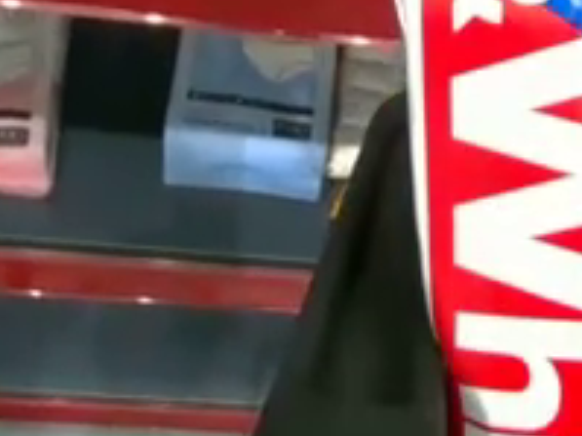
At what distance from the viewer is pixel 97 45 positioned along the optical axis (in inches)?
30.53

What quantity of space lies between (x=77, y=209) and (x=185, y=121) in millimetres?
105

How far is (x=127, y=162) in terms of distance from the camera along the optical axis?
2.443 feet

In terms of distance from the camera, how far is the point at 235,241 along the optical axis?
728mm

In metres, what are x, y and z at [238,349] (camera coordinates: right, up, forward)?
(-0.055, -0.147, 1.101)

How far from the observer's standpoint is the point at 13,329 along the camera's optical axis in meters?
1.11

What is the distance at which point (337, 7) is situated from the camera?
0.34 m

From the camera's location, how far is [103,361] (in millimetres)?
1099

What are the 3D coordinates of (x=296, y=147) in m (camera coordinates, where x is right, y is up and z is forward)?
(0.006, 0.052, 0.709)

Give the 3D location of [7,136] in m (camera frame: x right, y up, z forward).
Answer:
(-0.200, 0.060, 0.715)

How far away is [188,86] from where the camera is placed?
0.72 meters

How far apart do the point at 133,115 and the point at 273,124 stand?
11.7 cm

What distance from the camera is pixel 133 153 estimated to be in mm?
746

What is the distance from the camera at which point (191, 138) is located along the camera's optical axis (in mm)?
703
